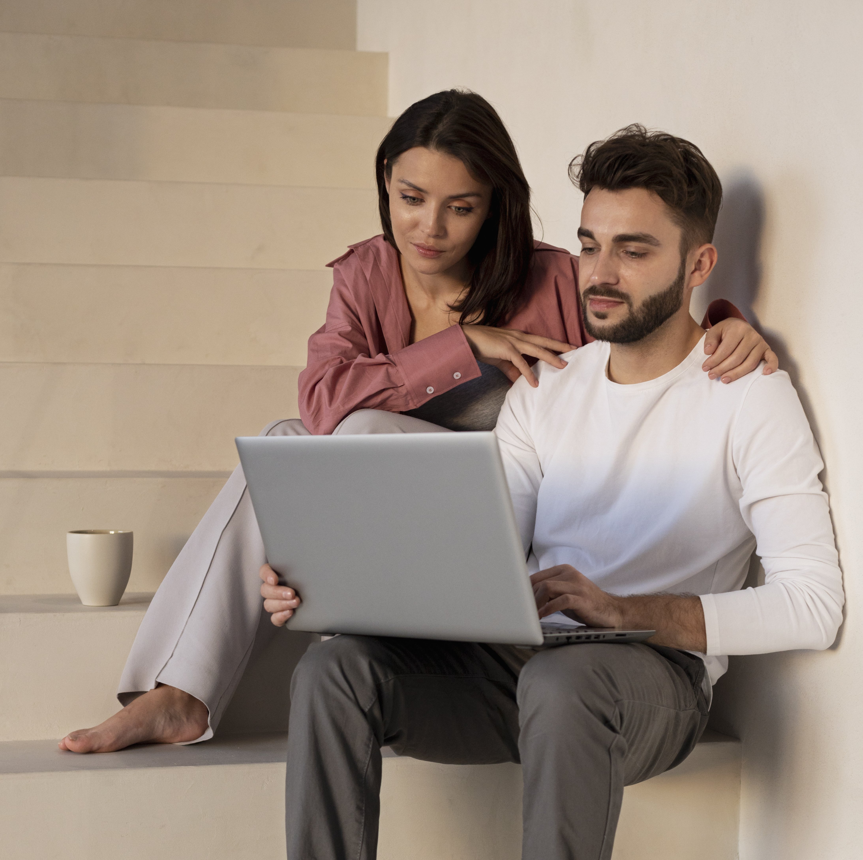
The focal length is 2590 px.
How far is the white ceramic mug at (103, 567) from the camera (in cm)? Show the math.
Edges: (99, 529), (99, 606)
Actual span ≈ 9.8 cm
Span in pixels = 606 − 529 = 77 px
Depth = focal length × actual span / span in pixels = 2590 × 9.8 / 77 = 329.6 cm
